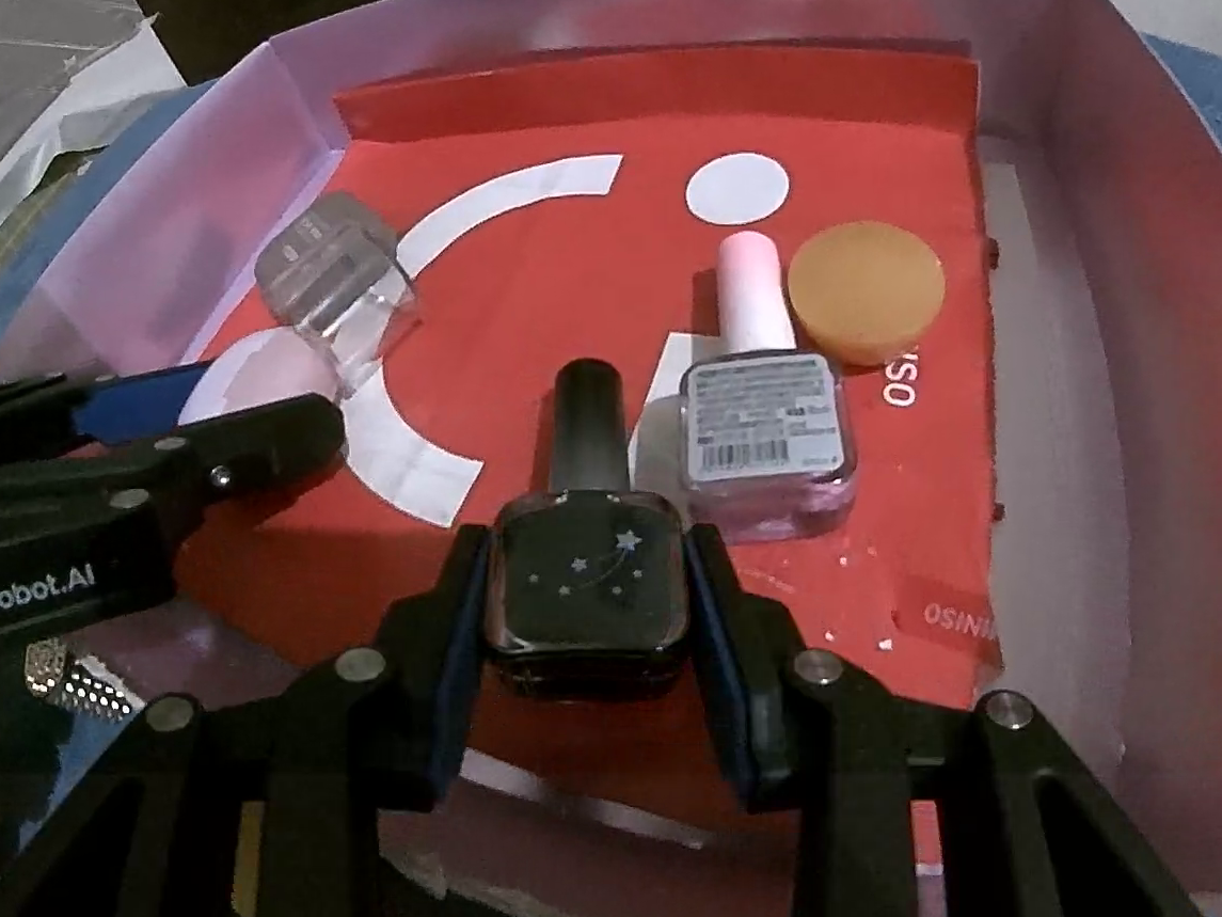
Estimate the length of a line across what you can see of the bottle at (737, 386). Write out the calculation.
Real span: about 3.2 cm
Edges: (681, 387), (841, 385)
Apparent span = sqrt((841 - 681)^2 + (387 - 385)^2) = 160 px
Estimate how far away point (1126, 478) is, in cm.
10.8
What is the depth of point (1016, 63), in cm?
15.5
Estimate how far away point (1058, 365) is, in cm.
13.2
